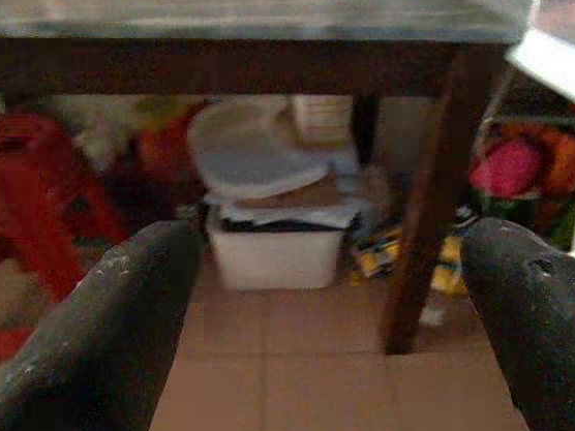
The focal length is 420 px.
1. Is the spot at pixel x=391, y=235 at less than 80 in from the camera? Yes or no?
yes
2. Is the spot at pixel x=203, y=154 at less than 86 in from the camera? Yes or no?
yes
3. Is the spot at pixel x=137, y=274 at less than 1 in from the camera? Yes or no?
no
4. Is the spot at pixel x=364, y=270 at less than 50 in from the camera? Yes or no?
yes
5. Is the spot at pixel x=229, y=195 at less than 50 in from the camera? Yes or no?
yes
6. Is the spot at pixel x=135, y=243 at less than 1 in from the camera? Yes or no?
no
